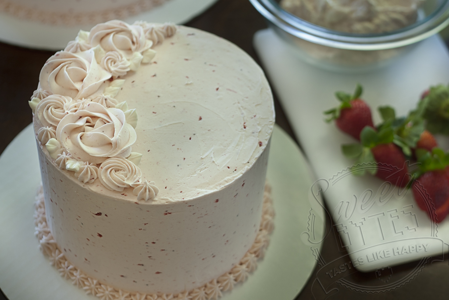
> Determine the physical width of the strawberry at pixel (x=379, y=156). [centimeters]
I'd say 4.0 centimeters.
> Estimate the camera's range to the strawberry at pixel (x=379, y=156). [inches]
20.7 inches, roughly.
